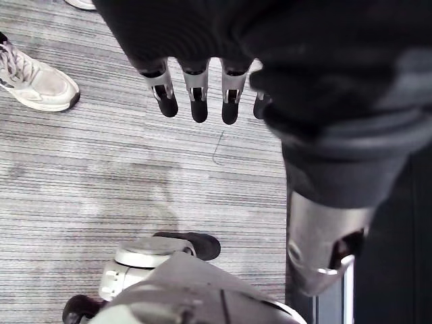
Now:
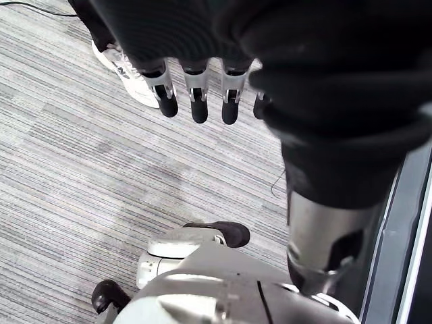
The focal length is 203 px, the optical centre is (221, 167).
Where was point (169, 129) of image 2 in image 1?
[85, 130]
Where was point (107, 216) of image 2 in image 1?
[47, 242]
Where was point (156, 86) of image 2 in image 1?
on the gripper
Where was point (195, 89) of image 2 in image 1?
on the gripper
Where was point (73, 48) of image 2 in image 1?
out of view
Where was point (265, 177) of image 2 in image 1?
[205, 150]
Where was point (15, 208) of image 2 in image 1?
out of view
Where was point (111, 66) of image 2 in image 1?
out of view
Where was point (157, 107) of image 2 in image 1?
[62, 110]
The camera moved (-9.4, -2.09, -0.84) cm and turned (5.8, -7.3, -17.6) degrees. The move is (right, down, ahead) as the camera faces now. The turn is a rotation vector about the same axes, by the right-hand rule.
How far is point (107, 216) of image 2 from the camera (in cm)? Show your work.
Match in image 1: (47, 242)
Lens distortion: small
Without the rotation = (47, 242) rotated by (-5.8, 7.3, 17.6) degrees = (68, 208)
Shift in x = 68 - 107 = -39 px
Pixels from centre = 68 - 221 = -153 px
Depth = (focal length * move right - pixels from centre * move ahead) / shift = (203 * (-9.4) - (-153) * (-0.84)) / (-39) = (-1908.2 - 128.52) / (-39) = -2036.72 / (-39) = 52.2 cm
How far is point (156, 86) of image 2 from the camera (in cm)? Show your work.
Match in image 1: it moves with the camera, so can't triangulate
Depth: about 14.9 cm
